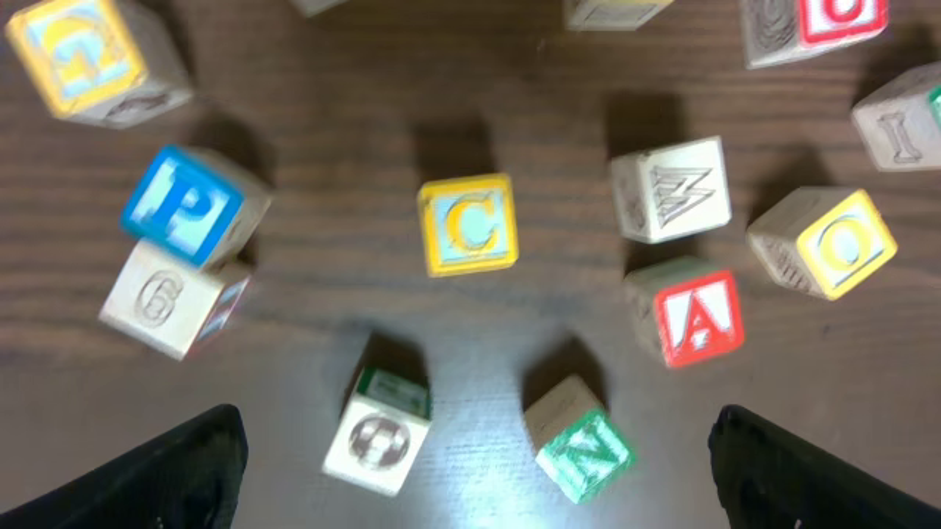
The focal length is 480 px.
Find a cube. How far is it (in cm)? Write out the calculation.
Location: (93, 44)
Endpoints: (37, 87), (163, 27)
Apparent size = √((163 - 37)² + (87 - 27)²) = 140 px
Physical size ≈ 4.3 cm
Depth = focal length × physical size / apparent size = 480 × 4.3 / 140 = 14.7 cm
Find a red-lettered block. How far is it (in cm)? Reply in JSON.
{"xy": [681, 291], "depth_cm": 16.7}
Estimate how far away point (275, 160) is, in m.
0.18
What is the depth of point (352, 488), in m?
0.20
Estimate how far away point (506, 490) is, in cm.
21.0
